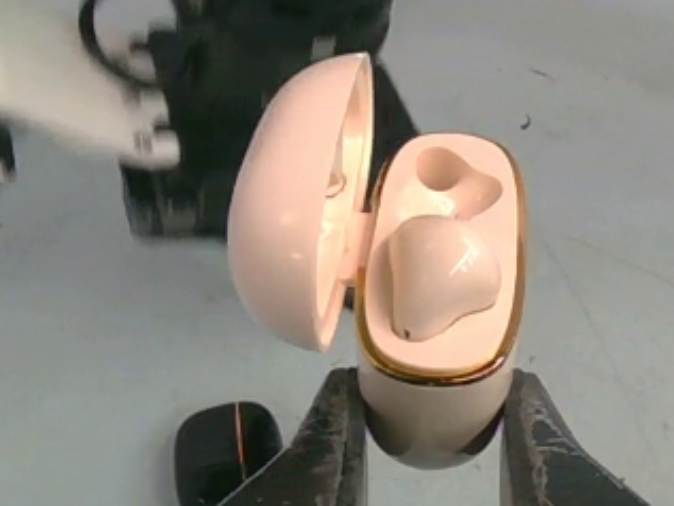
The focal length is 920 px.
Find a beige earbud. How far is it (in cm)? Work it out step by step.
Pixel: (439, 254)
Edges: (441, 218), (448, 329)
Size in pixels = sqrt((448 - 441)**2 + (329 - 218)**2) = 111 px
Real size ~ 1.4 cm
Distance = focal length * real size / size in pixels = 920 * 1.4 / 111 = 11.6 cm
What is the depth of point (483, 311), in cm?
12.0
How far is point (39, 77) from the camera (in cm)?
25.4
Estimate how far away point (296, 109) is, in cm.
12.2
